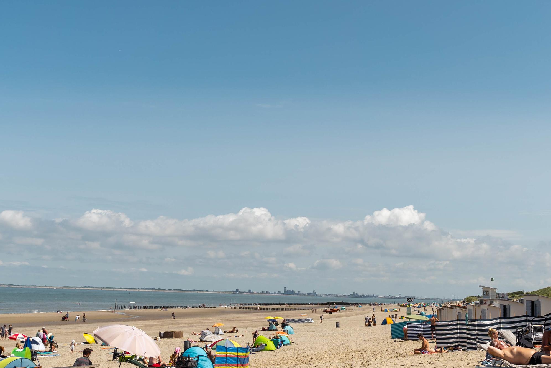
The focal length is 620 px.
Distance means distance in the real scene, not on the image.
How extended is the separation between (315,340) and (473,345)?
56.5 feet

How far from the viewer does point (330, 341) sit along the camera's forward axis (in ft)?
107

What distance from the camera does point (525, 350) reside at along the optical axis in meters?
11.1

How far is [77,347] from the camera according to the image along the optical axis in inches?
1328

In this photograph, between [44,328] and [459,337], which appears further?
[44,328]

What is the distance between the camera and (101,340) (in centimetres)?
1466

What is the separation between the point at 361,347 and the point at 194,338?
488 inches

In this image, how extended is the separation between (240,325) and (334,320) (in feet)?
43.4

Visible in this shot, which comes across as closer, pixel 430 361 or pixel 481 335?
pixel 430 361

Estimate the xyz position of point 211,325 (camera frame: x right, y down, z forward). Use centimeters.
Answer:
(-545, 1249, 5715)

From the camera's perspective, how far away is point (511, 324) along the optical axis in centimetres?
1893

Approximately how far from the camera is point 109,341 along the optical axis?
14637 mm

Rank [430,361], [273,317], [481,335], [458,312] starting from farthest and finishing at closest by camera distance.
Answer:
[273,317] > [458,312] > [481,335] > [430,361]

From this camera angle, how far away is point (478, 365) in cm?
1135

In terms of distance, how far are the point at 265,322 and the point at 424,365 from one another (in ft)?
154

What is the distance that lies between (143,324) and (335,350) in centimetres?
3802

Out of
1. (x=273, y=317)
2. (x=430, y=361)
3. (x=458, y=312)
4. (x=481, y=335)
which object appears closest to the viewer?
(x=430, y=361)

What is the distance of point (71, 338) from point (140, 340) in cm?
3073

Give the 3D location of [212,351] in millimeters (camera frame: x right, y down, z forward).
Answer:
(-1918, 5276, 20362)

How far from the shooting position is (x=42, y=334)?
31.9m

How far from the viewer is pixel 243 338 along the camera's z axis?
3372cm

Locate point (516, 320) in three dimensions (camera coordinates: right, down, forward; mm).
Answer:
(7566, 4277, 18950)

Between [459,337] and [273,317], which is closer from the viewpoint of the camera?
[459,337]
